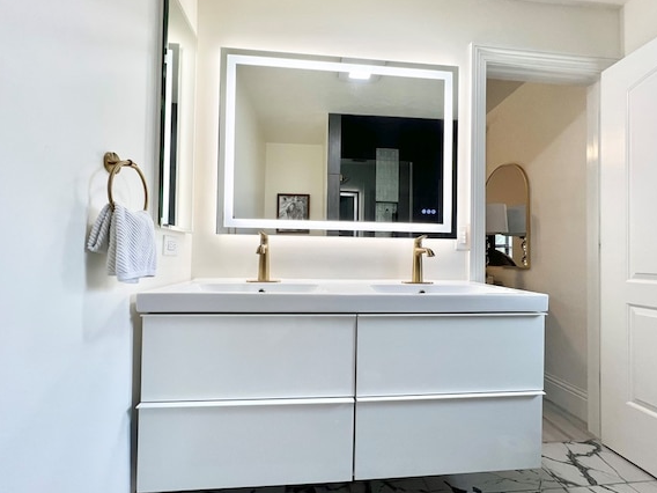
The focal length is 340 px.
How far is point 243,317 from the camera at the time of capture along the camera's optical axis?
1.06 m

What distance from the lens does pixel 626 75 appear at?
162 cm

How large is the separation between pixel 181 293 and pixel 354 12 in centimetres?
153

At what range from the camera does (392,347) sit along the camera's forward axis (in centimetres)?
109

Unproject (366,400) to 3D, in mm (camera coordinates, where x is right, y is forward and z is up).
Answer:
(120, 1074, -491)

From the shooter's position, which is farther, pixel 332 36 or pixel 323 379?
pixel 332 36

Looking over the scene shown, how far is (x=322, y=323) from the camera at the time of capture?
1080 millimetres

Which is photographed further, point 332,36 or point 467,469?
point 332,36

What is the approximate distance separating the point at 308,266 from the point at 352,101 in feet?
2.71

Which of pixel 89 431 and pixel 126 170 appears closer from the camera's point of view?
pixel 89 431

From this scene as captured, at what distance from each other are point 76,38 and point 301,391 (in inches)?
42.4

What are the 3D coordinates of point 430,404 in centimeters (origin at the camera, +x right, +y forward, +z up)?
(33, 109, -51)

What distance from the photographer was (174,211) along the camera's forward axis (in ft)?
4.38

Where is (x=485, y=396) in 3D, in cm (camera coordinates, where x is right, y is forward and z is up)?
(52, 110, -49)

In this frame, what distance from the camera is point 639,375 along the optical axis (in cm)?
150

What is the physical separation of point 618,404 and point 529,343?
0.96 meters

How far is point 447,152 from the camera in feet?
5.57

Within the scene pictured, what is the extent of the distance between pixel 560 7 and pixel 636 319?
1621 millimetres

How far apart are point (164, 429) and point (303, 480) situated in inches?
17.8

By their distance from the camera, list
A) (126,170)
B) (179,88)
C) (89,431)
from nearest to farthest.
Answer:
(89,431) → (126,170) → (179,88)

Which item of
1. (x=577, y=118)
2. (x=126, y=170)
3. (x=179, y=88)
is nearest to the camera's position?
(x=126, y=170)

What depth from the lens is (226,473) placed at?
1.05 meters

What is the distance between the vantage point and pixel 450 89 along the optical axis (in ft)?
5.58
